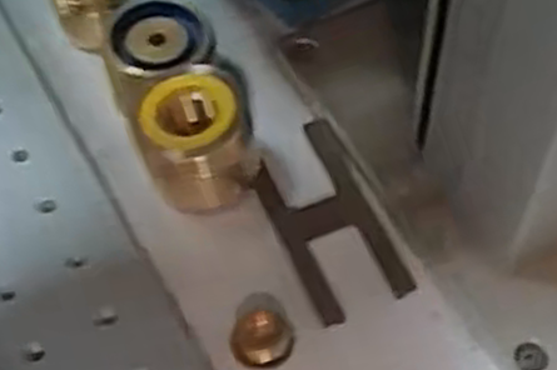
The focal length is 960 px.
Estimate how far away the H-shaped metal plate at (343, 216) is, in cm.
34.5
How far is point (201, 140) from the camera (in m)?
0.32
